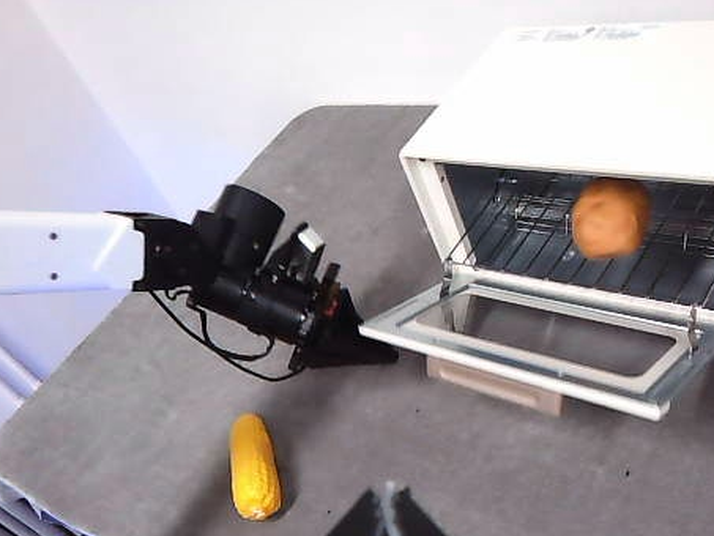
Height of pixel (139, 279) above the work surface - 25.6cm
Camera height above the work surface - 54.4cm
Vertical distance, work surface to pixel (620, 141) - 20.4cm
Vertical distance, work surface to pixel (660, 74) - 20.2cm
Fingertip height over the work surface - 43.3cm
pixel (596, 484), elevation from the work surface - 0.0cm
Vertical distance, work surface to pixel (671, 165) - 20.6cm
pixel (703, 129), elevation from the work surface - 20.4cm
